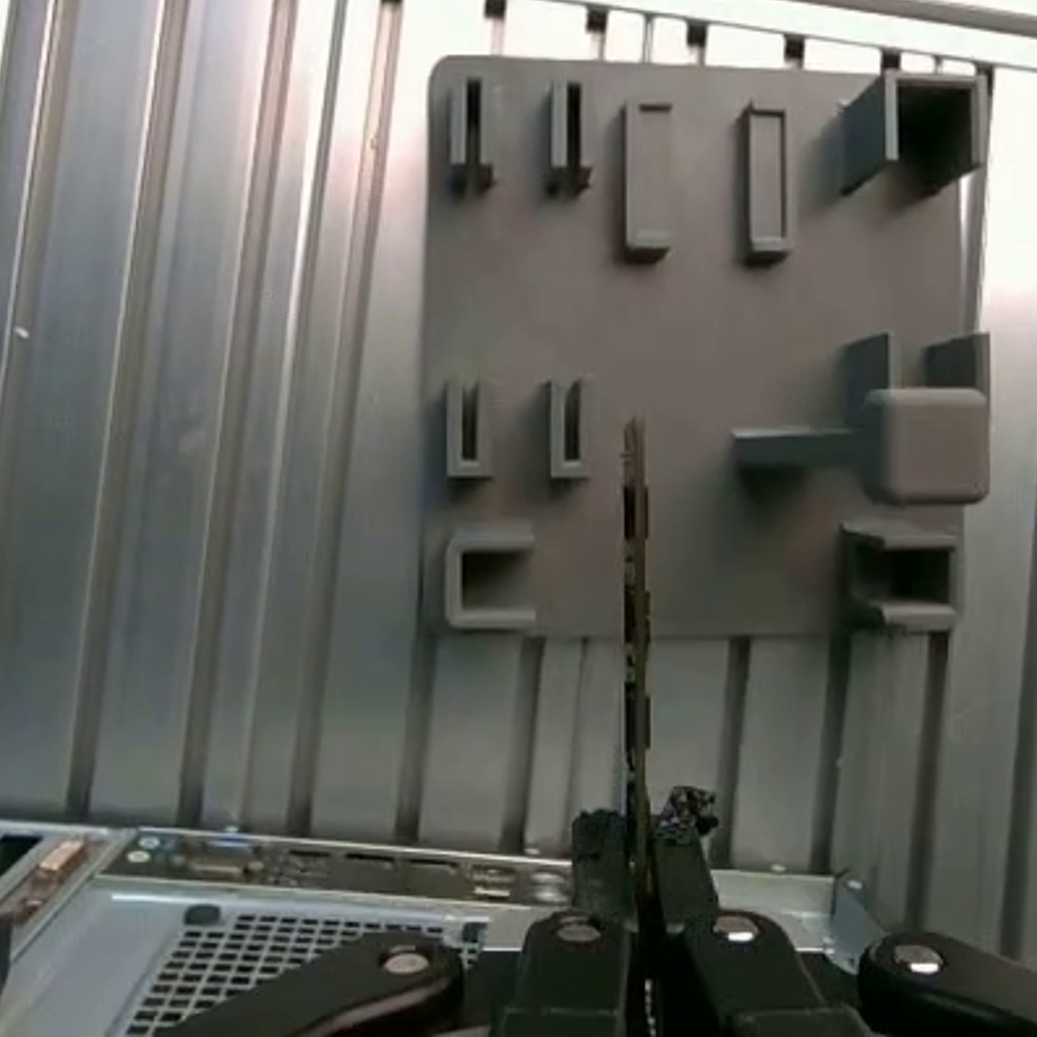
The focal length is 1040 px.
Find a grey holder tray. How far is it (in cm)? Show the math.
Location: (709, 252)
Edges: (706, 69), (706, 636)
Size in the image = 636 − 69 = 567 px
Real size ≈ 21.6 cm
Distance from the camera = focal length × real size ÷ size in the image = 1040 × 21.6 ÷ 567 = 39.6 cm
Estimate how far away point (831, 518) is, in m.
0.396
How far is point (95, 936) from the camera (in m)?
0.285
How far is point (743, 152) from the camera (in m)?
0.397
